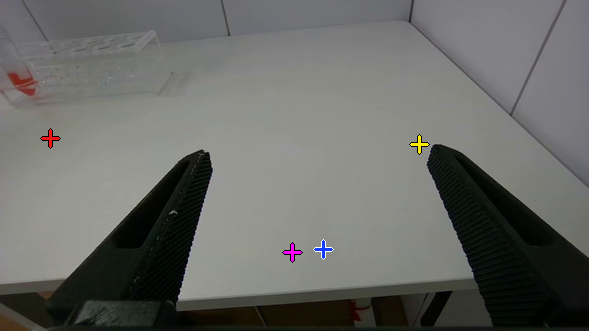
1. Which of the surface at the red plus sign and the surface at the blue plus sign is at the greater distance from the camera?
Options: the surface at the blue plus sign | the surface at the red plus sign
the surface at the red plus sign
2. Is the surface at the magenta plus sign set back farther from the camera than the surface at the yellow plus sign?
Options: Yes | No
No
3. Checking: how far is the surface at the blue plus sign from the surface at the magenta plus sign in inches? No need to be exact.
1 inch
